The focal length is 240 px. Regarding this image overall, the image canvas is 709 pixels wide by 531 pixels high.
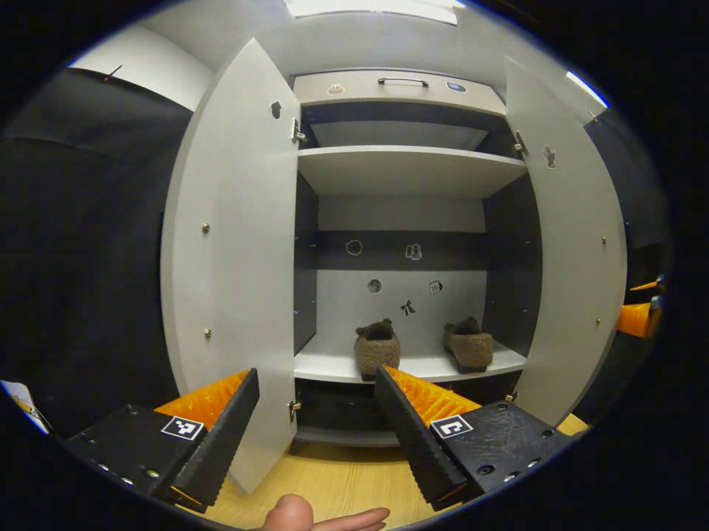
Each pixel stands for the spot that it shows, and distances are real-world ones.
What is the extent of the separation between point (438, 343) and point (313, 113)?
72.8 centimetres

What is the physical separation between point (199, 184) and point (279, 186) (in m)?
0.18

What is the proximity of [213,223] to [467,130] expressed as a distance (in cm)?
62.4

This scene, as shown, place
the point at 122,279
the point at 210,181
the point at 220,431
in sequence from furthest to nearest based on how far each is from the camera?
the point at 122,279
the point at 210,181
the point at 220,431

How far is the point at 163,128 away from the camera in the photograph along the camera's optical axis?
610 mm

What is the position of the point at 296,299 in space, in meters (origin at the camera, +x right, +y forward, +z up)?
(-0.116, 0.460, -0.079)

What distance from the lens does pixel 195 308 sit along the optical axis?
0.483 feet

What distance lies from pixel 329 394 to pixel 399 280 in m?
0.43

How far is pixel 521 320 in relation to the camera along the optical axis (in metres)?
0.41

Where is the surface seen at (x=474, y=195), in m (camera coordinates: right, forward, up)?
(0.340, 0.573, 0.218)

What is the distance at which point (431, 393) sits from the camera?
0.351ft

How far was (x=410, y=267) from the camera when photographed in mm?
648

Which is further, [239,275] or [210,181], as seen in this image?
[239,275]

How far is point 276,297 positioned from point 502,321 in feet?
1.73

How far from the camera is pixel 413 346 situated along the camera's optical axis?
0.57 metres

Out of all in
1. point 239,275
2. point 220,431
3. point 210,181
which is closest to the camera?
point 220,431

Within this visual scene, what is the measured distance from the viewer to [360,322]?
64.1 cm

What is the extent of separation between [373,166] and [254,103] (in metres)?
0.28

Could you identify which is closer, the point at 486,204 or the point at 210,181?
the point at 210,181

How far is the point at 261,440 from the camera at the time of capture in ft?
0.74

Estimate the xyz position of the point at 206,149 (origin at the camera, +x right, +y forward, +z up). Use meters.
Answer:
(-0.119, 0.145, 0.112)

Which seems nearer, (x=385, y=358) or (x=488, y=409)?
(x=488, y=409)

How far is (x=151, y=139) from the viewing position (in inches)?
22.40
